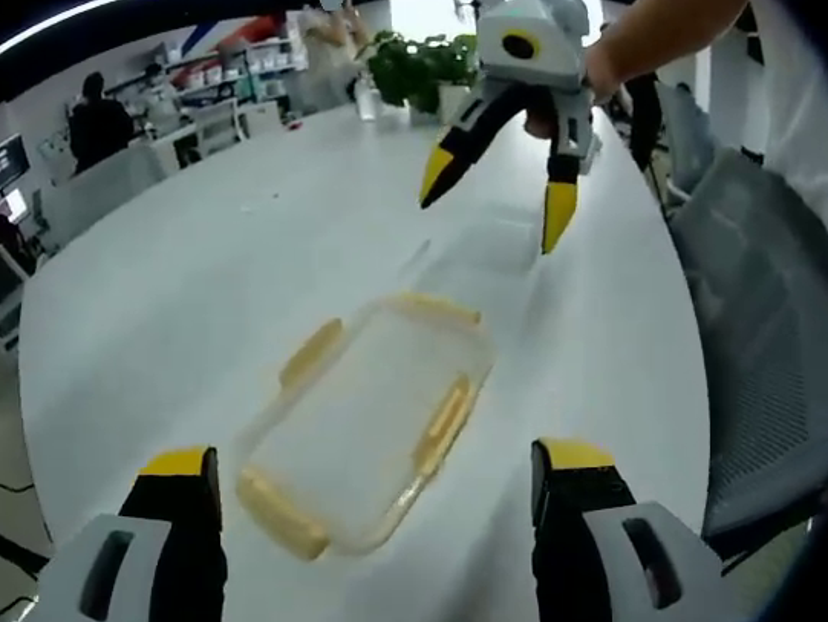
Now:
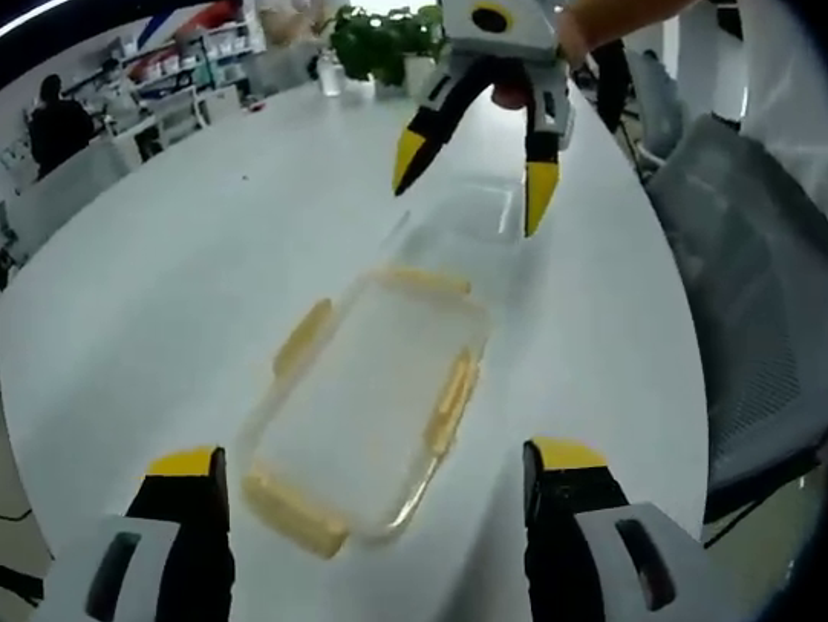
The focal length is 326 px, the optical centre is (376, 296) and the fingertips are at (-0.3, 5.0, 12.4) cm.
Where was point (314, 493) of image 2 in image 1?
[303, 499]
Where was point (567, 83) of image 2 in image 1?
[591, 111]
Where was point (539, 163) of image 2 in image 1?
[558, 183]
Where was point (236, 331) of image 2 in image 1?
[250, 341]
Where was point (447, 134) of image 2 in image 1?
[476, 155]
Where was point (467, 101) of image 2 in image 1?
[498, 126]
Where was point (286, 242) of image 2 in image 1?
[309, 261]
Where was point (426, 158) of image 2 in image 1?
[454, 175]
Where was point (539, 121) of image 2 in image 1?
[562, 145]
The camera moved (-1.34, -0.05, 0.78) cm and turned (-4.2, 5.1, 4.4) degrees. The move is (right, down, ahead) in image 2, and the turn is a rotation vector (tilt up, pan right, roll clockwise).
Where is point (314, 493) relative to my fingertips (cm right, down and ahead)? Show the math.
Match in image 1: (303, 499)
Lens distortion: noticeable, but triangulation still works here
Without the rotation = (303, 499) rotated by (4.2, -5.1, -4.4) degrees = (290, 477)
Shift in x = 290 − 314 = -24 px
Pixels from centre = 290 − 376 = -86 px
Depth = (focal length × move right − pixels from centre × move ahead) ÷ shift = (326 × (-1.34) − (-86) × 0.78) ÷ (-24) = (-436.84 − (-67.08)) ÷ (-24) = -369.76 ÷ (-24) = 15.4 cm
Right of the camera ≈ -3.4 cm
Down from the camera ≈ 10.9 cm
Offset = (right, down, depth) − fingertips = (-3.4, 10.9, 15.4) − (-0.3, 5.0, 12.4) = (-3.1, 5.9, 3.0) cm
Between the fingers? no
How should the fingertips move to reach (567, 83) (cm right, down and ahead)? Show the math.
Match in image 1: (591, 111)
Lens distortion: too large to triangulate
Depth by eye ≈ 16.2 cm
Right of the camera ≈ 13.4 cm
Down from the camera ≈ -14.9 cm
Offset = (right, down, depth) − fingertips = (13.4, -14.9, 16.2) − (-0.3, 5.0, 12.4) = (13.7, -19.9, 3.8) cm
Between the fingers? no
